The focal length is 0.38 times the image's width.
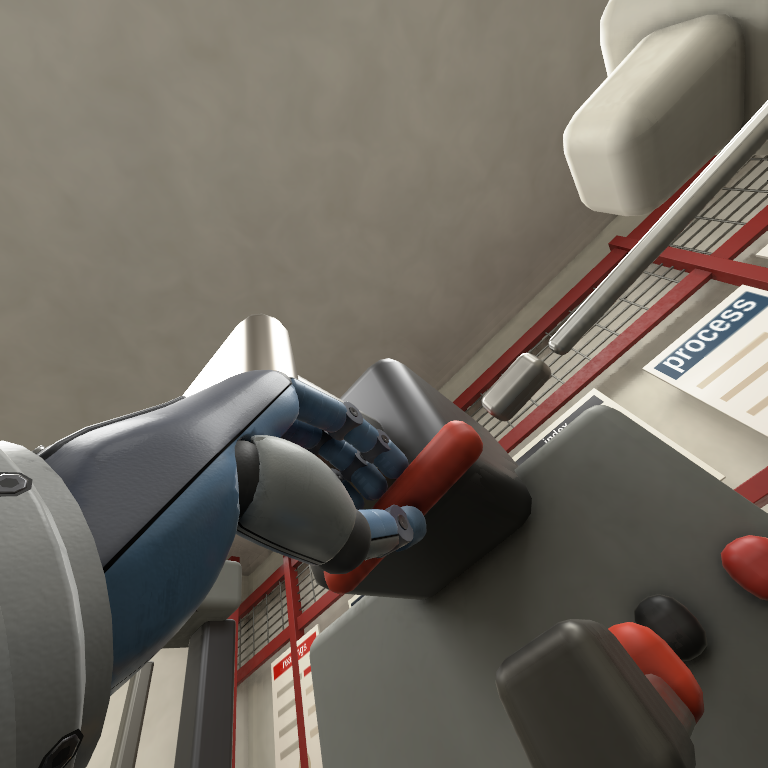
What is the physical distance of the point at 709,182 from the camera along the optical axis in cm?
11.1

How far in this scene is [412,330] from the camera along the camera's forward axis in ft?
10.94

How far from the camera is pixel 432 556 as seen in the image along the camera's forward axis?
1.356 ft

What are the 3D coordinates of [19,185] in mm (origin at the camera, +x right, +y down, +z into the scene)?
(-2135, -1163, 1874)

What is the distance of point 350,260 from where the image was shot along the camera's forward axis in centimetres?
273.2

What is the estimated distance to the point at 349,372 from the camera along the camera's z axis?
336.7 cm

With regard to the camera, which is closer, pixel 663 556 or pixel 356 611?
pixel 663 556

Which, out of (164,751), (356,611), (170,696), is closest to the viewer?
(356,611)

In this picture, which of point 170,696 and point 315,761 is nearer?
point 315,761

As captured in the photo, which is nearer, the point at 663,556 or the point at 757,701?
the point at 757,701

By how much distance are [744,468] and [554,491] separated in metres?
2.50

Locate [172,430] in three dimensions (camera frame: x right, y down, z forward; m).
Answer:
(-0.043, 0.009, 0.065)

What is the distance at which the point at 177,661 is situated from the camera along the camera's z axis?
11.554 ft

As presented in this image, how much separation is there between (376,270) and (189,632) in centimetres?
287.8

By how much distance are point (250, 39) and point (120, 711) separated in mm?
5433

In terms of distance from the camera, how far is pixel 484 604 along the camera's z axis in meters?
0.44

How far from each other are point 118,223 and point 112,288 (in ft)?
1.51

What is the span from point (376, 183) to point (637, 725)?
2897mm

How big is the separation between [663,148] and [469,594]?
2.554 ft

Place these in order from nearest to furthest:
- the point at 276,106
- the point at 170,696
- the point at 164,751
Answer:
the point at 276,106 → the point at 164,751 → the point at 170,696

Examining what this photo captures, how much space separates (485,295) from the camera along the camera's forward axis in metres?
3.39

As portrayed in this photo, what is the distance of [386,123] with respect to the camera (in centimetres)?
228.5

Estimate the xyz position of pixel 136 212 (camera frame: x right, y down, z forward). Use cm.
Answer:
(-163.2, -113.1, 211.0)
